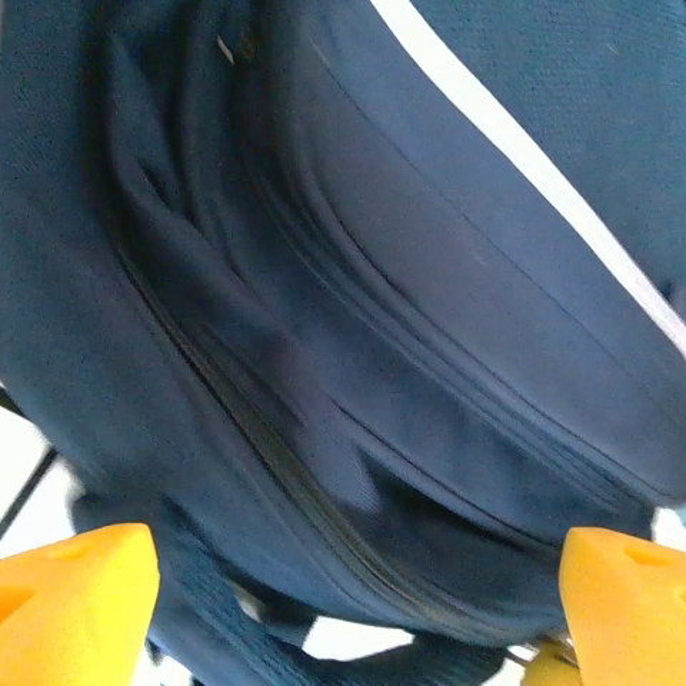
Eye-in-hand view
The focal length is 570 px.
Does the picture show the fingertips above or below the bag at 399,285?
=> The fingertips appear below the bag at 399,285 in the picture.
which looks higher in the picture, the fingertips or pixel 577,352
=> Pixel 577,352 is higher in the picture.
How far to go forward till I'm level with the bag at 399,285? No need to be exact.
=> About 6 centimetres along the axis.
